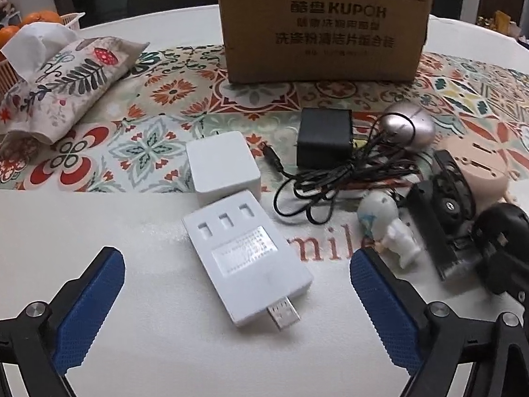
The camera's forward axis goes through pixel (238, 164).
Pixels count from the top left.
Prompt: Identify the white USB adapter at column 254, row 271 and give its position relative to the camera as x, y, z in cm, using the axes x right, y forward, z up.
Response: 0.9, 14.4, -5.3

